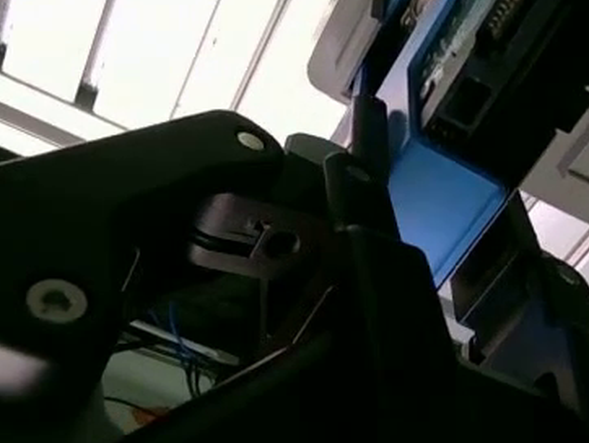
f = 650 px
The distance between the camera and point (x=46, y=311) comes out to 0.069 metres.
The distance between the camera and point (x=270, y=228) comes out to 0.104 metres.
The distance between the camera and point (x=523, y=355) comes out to 0.104 metres.
The distance between the camera and point (x=262, y=147) comes out to 0.109 metres.
The distance between the camera and point (x=309, y=197) comes out to 0.114 metres.
